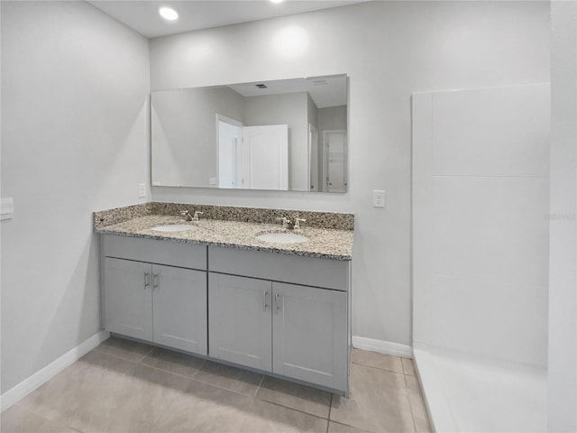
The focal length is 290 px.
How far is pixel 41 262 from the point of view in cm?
174

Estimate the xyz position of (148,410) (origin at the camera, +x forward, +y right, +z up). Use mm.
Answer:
(1560, -743, -1029)

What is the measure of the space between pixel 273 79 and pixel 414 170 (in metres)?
1.20

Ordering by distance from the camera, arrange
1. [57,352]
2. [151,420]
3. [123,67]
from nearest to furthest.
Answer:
1. [151,420]
2. [57,352]
3. [123,67]

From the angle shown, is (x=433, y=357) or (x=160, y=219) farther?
(x=160, y=219)

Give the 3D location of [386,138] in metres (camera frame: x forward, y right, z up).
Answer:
(1.98, 0.66, 0.52)

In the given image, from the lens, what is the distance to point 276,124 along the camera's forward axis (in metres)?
2.18

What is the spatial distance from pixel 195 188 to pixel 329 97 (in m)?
1.29

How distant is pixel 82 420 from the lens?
58.9 inches

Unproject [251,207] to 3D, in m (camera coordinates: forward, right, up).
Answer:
(2.32, -0.30, 0.07)

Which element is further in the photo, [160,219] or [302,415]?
[160,219]

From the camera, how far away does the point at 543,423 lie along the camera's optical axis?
4.72ft

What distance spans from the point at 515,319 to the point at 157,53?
327 cm

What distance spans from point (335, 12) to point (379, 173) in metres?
1.15

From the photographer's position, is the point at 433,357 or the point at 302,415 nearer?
the point at 302,415

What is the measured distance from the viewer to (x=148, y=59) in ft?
8.20

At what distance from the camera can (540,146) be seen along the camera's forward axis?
66.6 inches

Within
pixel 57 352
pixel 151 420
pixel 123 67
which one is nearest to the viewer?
pixel 151 420

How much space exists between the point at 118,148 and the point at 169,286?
3.78 feet

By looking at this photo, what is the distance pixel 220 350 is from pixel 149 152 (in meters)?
1.75

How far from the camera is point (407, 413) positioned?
61.2 inches

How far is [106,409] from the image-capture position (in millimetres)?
1561

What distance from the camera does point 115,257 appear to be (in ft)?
6.76
